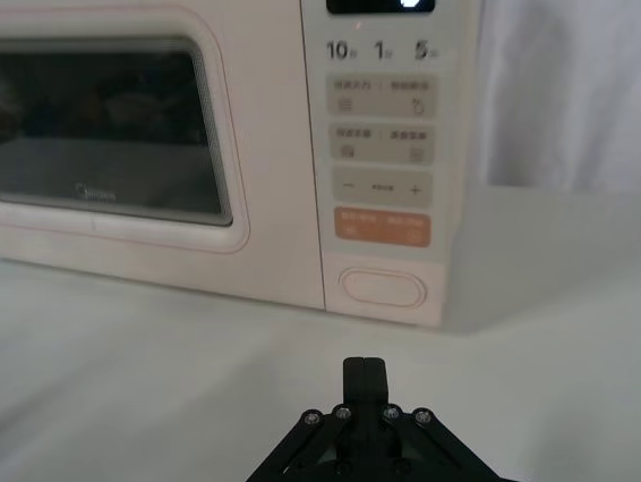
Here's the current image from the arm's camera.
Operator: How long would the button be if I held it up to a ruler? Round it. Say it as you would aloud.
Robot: six centimetres
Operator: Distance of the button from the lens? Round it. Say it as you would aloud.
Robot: twenty-nine centimetres
